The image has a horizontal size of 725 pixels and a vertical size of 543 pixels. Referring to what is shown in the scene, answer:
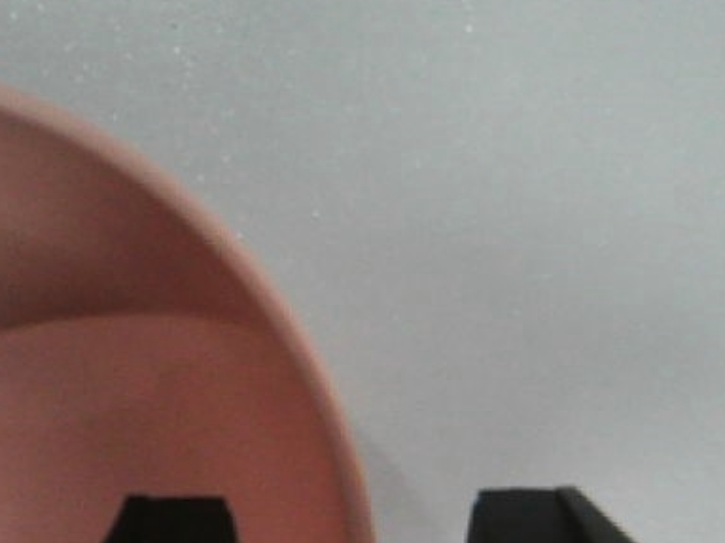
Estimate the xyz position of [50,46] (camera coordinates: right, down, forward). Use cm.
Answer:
(-5.8, -4.2, 17.4)

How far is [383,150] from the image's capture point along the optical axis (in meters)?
0.17

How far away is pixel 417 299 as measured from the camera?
0.559 ft

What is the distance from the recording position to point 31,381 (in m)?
0.16

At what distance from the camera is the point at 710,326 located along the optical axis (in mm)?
170

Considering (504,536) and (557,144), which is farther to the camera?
(557,144)

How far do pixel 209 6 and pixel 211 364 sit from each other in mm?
66

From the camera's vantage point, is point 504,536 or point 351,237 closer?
point 504,536

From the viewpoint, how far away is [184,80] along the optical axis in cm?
17.3

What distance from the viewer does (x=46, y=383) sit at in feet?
0.54

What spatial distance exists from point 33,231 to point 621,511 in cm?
11.3

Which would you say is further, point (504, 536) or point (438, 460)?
point (438, 460)

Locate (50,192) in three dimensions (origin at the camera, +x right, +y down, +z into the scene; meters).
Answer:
(-0.047, -0.012, 0.140)

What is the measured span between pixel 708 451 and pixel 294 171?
0.297 feet

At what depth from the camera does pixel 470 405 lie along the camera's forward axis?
170 mm

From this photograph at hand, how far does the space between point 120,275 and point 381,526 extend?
6.5cm

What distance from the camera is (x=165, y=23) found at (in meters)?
0.17

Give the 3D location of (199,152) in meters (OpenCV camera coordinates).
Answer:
(-0.030, -0.022, 0.173)

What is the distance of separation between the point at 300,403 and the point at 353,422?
0.64 inches

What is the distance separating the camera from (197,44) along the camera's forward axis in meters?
0.17
